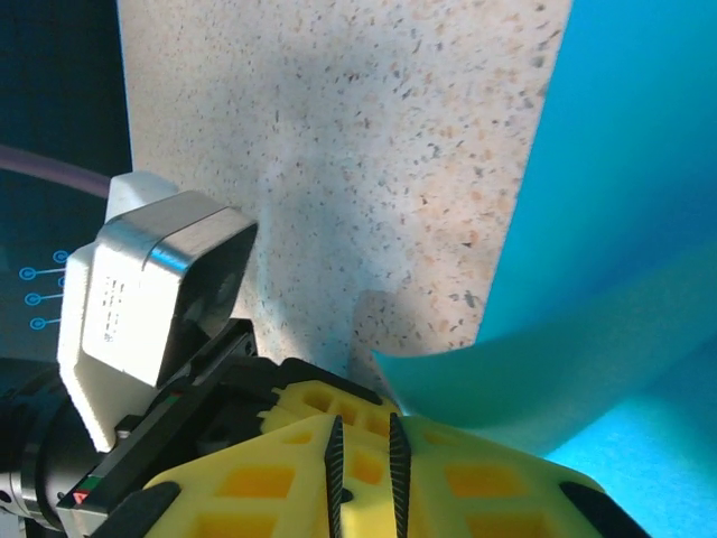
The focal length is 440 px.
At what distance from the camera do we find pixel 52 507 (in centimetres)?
14.4

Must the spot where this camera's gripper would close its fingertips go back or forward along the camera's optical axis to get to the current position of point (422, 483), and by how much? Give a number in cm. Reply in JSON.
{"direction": "back", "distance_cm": 3.1}

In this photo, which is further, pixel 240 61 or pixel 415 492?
pixel 240 61

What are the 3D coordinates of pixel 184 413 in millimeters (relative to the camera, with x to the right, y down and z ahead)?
(-54, 43, 135)

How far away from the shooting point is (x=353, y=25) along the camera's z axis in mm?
154

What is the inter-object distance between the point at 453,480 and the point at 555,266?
0.059 meters

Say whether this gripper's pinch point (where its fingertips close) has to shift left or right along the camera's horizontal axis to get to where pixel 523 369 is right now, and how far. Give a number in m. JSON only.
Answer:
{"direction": "right", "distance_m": 0.041}

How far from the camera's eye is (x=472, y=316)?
0.129m

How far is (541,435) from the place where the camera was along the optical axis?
11.2 cm

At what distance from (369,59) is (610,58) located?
3.28 inches

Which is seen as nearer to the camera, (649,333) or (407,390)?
(649,333)

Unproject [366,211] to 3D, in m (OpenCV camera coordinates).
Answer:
(0.003, -0.023, 0.163)

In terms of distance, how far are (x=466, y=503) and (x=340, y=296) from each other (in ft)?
0.436

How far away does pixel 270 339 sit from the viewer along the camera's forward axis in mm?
255

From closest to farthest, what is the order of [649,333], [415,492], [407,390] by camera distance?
[415,492] → [649,333] → [407,390]

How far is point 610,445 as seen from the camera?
9.9 centimetres

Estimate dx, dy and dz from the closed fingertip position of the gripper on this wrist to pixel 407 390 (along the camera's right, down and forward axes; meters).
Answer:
(0.015, 0.006, 0.058)

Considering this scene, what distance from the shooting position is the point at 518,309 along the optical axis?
116mm

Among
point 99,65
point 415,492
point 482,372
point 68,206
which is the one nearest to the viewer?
point 415,492

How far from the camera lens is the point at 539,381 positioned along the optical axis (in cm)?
11.0

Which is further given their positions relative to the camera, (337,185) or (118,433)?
(337,185)

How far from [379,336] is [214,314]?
6.4 cm

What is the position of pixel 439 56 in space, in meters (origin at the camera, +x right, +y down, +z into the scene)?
(0.023, -0.062, 0.125)

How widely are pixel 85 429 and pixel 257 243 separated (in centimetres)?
13.1

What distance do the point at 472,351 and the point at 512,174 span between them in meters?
0.052

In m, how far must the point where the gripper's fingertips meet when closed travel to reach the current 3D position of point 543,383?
0.048

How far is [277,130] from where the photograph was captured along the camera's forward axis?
21.1cm
